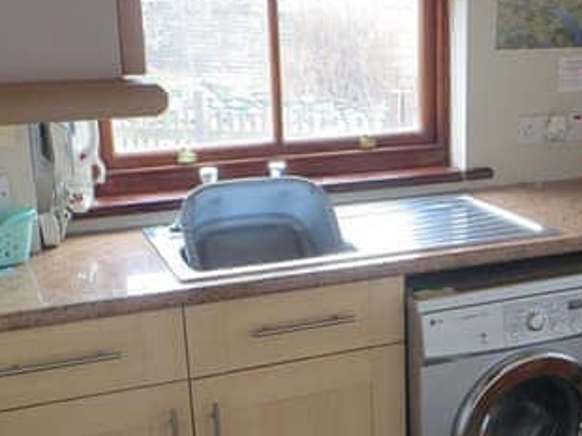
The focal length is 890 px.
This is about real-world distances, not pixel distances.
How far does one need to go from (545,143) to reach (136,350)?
1529mm

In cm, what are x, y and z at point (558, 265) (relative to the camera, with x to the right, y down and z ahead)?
(68, 12, 220)

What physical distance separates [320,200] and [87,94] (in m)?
1.77

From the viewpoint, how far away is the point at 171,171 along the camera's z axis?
8.42ft

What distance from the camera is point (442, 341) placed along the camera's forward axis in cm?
200

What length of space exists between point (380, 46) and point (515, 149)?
535 millimetres

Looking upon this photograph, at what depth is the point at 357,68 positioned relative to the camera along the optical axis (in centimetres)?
269

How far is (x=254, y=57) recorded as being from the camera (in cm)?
258

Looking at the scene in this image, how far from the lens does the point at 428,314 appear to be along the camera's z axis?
2.00m

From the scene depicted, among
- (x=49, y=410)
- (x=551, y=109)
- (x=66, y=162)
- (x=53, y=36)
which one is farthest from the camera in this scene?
(x=551, y=109)

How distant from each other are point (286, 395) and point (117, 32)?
4.85 feet

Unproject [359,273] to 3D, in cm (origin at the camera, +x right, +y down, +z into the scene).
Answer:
(16, 13, 199)

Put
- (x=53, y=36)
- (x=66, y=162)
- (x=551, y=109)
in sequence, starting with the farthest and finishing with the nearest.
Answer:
1. (x=551, y=109)
2. (x=66, y=162)
3. (x=53, y=36)

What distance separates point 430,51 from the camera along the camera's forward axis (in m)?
2.75

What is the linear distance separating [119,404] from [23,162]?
68 centimetres

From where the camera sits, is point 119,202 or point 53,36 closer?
point 53,36

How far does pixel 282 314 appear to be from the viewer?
77.7 inches

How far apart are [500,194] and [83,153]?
1214 millimetres

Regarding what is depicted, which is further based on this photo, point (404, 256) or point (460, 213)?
point (460, 213)

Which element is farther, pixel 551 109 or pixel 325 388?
pixel 551 109

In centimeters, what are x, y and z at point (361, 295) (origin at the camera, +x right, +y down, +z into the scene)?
(16, 18, 202)

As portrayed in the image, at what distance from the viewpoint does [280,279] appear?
1.94 metres

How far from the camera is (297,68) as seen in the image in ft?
8.62
